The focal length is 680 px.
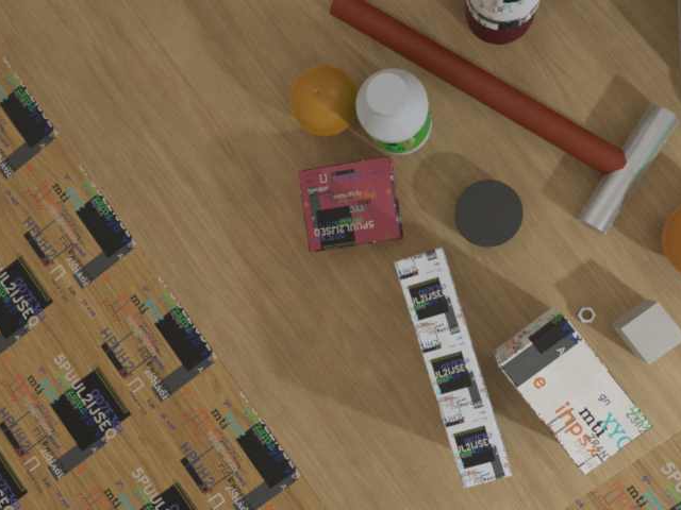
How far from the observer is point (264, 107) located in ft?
2.061

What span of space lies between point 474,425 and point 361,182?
221mm

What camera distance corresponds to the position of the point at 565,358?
0.513m

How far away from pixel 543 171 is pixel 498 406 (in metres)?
0.209

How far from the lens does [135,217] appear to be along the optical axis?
0.650 metres

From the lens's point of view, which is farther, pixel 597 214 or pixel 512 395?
pixel 512 395

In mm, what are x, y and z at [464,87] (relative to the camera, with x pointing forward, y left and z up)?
(578, -106, 143)

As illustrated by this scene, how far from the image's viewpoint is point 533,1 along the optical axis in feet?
1.671

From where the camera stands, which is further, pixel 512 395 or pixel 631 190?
pixel 512 395

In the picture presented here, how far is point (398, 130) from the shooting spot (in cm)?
51.7

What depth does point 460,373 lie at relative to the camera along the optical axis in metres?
0.512

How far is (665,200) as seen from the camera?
571 mm

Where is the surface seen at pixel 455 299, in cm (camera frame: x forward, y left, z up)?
(51.3, -8.7, -3.3)

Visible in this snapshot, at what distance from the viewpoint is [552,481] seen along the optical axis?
0.587 meters

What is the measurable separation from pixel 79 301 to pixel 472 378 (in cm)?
128.5

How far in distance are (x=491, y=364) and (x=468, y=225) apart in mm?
125

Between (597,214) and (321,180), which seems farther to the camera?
(321,180)
